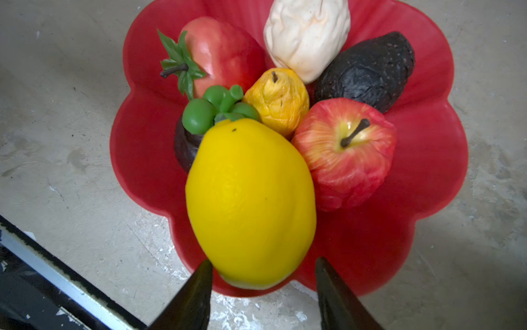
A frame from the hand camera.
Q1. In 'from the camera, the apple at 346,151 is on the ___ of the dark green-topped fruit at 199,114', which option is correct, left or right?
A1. Right.

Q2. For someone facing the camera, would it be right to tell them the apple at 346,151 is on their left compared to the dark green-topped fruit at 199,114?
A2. Yes.

